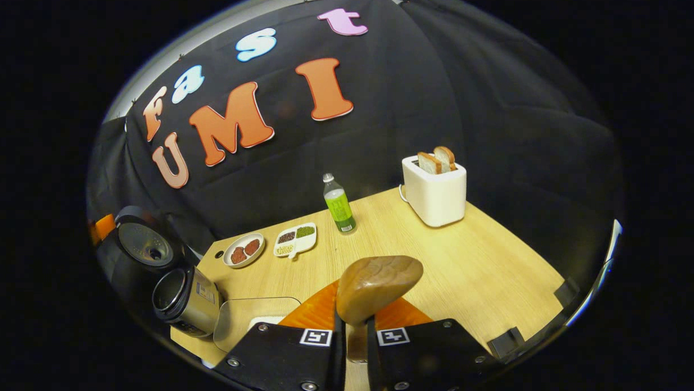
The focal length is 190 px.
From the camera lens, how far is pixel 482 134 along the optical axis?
0.554 metres

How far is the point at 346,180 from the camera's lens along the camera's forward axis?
0.754 metres

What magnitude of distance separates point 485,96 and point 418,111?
31.2 cm

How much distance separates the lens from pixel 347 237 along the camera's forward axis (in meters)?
0.532

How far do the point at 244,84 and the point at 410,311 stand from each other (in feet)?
2.815

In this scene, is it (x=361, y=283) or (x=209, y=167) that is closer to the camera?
(x=361, y=283)

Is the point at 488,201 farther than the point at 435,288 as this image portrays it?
Yes

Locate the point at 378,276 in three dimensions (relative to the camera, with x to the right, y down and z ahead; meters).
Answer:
(0.014, 0.040, 0.072)

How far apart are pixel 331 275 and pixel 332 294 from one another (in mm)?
322

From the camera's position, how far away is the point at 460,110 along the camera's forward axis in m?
0.606

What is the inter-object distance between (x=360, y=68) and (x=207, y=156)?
76.5cm

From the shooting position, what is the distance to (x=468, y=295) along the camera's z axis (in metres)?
0.223

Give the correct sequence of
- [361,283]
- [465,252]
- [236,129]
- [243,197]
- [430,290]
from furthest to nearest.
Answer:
[243,197] > [236,129] > [465,252] > [430,290] > [361,283]

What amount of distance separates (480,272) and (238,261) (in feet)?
2.370

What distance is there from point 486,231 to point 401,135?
1.734ft

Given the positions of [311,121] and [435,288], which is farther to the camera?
[311,121]

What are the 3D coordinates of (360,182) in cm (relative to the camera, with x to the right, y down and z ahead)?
(5.5, -6.2, 76.3)

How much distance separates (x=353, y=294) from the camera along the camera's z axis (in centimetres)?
7.2

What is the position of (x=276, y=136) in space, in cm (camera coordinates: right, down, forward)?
(-27.7, -26.2, 63.9)

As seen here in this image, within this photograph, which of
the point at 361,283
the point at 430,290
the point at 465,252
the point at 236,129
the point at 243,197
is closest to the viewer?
the point at 361,283

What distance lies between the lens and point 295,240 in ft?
1.868

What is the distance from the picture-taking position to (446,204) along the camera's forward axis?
0.394 meters

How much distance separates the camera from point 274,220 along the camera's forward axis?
0.800 m
